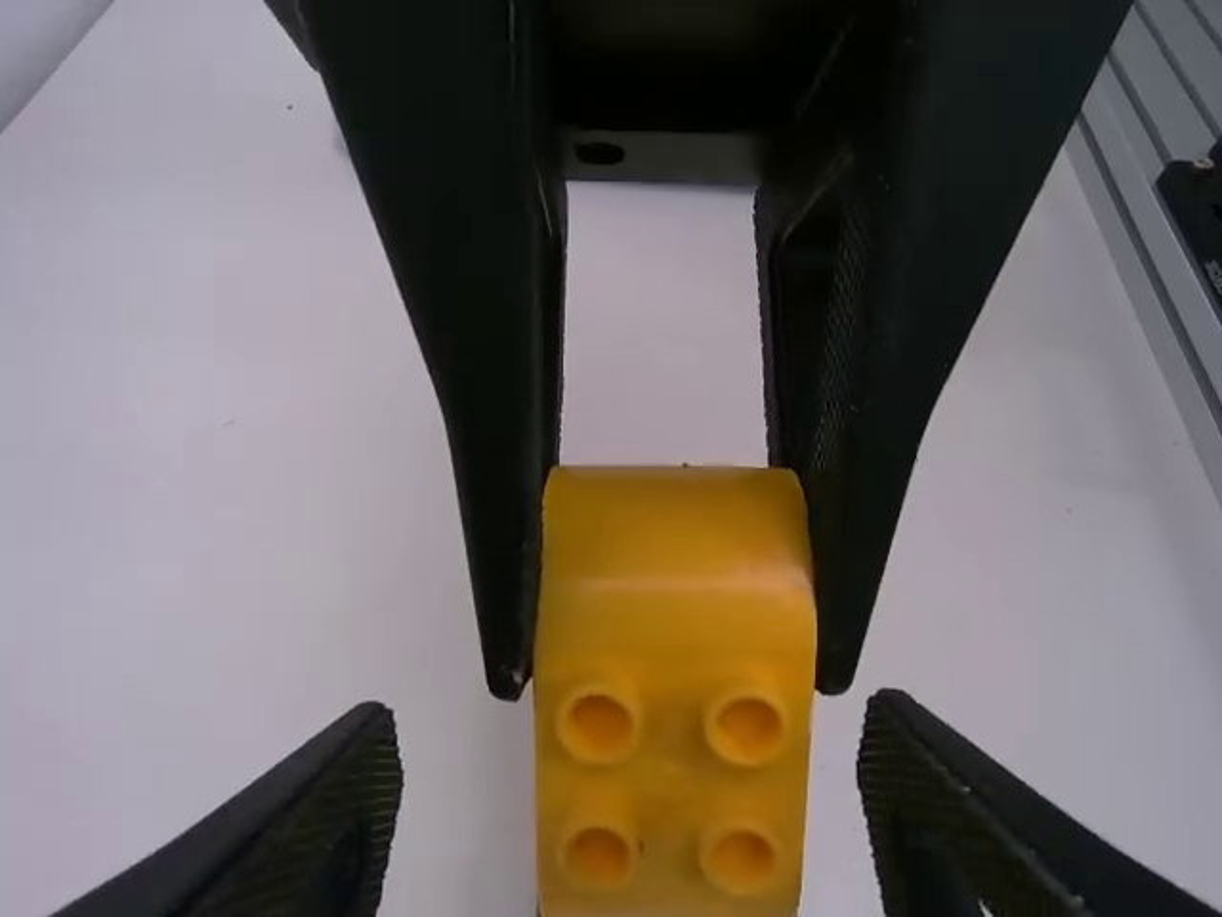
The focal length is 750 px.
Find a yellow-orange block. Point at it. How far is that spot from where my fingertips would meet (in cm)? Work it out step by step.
Where the fingertips would meet: pixel (631, 736), depth ≈ 9.5 cm
Yellow-orange block: pixel (676, 597), depth ≈ 8.4 cm
Forward = object depth − fingertip depth = 8.4 − 9.5 = -1.1 cm
Right of the fingertips ≈ 0.5 cm
Down from the fingertips ≈ -2.0 cm
Distance = √(forward² + right² + down²) = √((-1.1)² + 0.5² + (-2.0)²) = 2.3 cm
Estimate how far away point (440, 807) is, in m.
0.259
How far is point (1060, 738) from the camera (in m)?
0.282
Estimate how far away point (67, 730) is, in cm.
26.6
